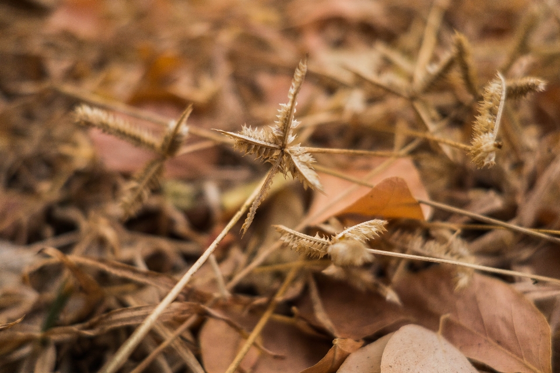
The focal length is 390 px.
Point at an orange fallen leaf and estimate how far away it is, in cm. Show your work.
Pixel: (361, 190)
Endpoints: (311, 203), (419, 175)
Size in pixels = sqrt((419 - 311)^2 + (203 - 175)^2) = 112 px
True size ≈ 2.6 cm
Depth = focal length * true size / size in pixels = 390 * 2.6 / 112 = 9.1 cm
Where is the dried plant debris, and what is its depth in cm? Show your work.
Pixel: (280, 146)
Endpoints: (245, 232), (303, 60)
Size in pixels = sqrt((303 - 245)^2 + (232 - 60)^2) = 182 px
True size ≈ 3.2 cm
Depth = focal length * true size / size in pixels = 390 * 3.2 / 182 = 6.9 cm
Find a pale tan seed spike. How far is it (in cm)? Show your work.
Pixel: (487, 124)
Endpoints: (479, 167), (498, 73)
Size in pixels = sqrt((498 - 479)^2 + (167 - 73)^2) = 96 px
True size ≈ 1.7 cm
Depth = focal length * true size / size in pixels = 390 * 1.7 / 96 = 6.9 cm
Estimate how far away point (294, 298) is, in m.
0.088
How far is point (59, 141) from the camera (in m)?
0.128
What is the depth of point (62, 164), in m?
0.124
